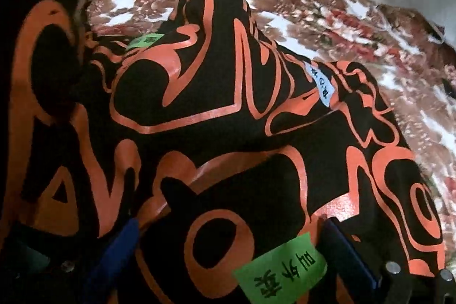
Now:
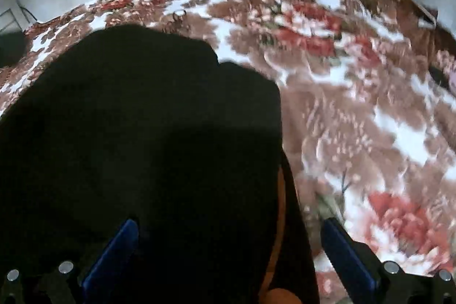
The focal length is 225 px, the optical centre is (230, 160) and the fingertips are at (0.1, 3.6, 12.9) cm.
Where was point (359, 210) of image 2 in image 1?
[442, 189]
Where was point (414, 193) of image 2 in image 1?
out of view
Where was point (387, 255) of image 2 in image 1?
out of view
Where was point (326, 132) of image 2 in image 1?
[408, 128]
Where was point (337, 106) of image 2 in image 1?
[401, 107]
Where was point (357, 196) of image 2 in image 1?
[438, 178]
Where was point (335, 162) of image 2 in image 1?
[420, 152]
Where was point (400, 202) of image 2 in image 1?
out of view
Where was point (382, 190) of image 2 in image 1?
[446, 175]
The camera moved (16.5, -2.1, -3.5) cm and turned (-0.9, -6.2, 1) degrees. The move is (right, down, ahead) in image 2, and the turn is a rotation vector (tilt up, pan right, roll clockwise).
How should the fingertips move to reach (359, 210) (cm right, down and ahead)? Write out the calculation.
In image 1: (442, 189)
Lens distortion: too large to triangulate
Estimated depth ≈ 19.8 cm
Right of the camera ≈ 13.0 cm
Down from the camera ≈ 5.1 cm
Offset = (right, down, depth) - fingertips = (13.0, 5.1, 19.8) - (0.1, 3.6, 12.9) = (12.9, 1.5, 6.9) cm
Between the fingers? no
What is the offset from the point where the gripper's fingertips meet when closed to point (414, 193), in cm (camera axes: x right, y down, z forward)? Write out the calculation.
In image 1: out of view, so can't triangulate
Estimated depth ≈ 20.8 cm
Right of the camera ≈ 22.9 cm
Down from the camera ≈ 4.1 cm
Offset = (right, down, depth) - fingertips = (22.9, 4.1, 20.8) - (0.1, 3.6, 12.9) = (22.8, 0.5, 7.9) cm
Between the fingers? no
